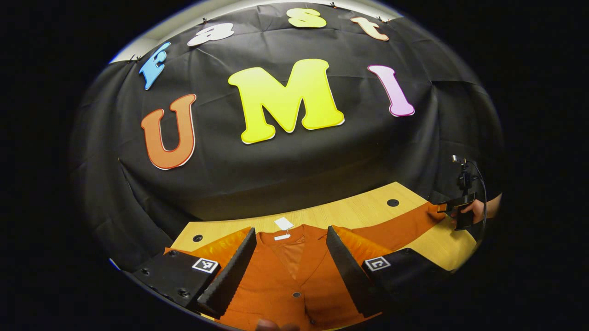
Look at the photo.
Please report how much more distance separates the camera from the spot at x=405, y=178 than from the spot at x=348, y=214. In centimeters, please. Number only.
8.9
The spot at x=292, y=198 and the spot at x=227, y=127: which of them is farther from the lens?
spot at x=292, y=198
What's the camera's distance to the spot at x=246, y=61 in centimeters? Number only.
37.9
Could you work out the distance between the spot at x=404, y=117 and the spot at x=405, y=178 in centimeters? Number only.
34.8
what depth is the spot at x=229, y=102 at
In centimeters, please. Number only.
42.1
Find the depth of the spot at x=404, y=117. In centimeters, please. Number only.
46.8
